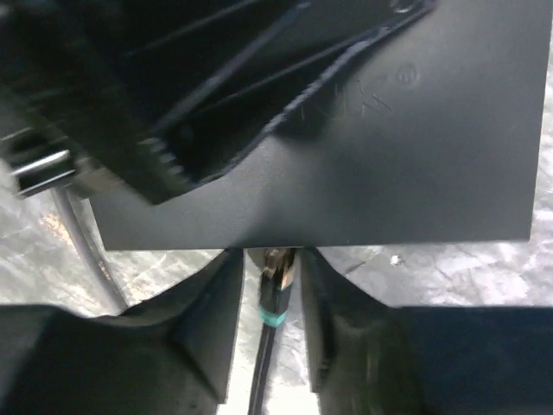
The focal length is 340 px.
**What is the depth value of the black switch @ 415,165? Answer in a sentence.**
From where the picture was taken, the black switch @ 415,165 is about 0.108 m away.

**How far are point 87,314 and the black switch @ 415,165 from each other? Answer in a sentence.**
Measured in 3D, the distance from point 87,314 to the black switch @ 415,165 is 0.194 m.

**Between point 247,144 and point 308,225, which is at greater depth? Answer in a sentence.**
Between point 247,144 and point 308,225, the greater distance from the camera belongs to point 308,225.

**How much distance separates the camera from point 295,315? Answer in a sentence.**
The distance from the camera to point 295,315 comes out to 0.164 m.

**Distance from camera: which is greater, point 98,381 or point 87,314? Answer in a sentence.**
Looking at point 98,381 and point 87,314, the one further back is point 87,314.

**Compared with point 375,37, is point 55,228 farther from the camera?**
yes

